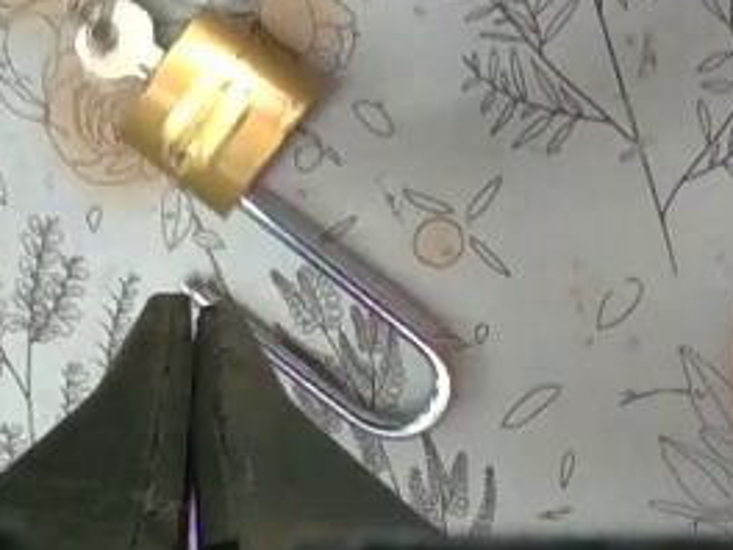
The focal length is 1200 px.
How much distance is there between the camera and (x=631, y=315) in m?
0.224

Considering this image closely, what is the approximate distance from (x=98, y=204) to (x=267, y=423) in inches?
5.26

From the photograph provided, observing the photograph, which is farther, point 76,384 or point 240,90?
point 76,384

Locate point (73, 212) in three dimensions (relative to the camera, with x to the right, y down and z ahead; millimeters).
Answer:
(-57, -12, 227)

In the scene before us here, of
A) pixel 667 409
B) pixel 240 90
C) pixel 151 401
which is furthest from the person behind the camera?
pixel 667 409

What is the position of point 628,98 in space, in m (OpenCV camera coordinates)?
(0.045, -0.031, 0.215)

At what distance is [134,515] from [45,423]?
16.4 centimetres

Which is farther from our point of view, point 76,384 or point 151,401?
point 76,384

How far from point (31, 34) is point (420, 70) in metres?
0.073

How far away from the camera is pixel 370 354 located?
229 millimetres

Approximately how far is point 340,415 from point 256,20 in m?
0.076

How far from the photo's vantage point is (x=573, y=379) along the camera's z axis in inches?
8.98

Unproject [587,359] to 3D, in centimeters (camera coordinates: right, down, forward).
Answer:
(3.9, 1.5, 22.7)

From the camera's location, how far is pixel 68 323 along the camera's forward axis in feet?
0.762

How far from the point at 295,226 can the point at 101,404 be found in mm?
122

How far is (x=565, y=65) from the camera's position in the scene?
21.4cm

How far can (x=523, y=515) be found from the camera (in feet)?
0.771

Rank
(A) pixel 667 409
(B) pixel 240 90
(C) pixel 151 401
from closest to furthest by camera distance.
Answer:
1. (C) pixel 151 401
2. (B) pixel 240 90
3. (A) pixel 667 409

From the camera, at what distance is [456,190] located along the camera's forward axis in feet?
0.725

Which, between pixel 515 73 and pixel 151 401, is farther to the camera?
pixel 515 73

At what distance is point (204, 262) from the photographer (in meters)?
0.227

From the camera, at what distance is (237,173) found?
212 mm
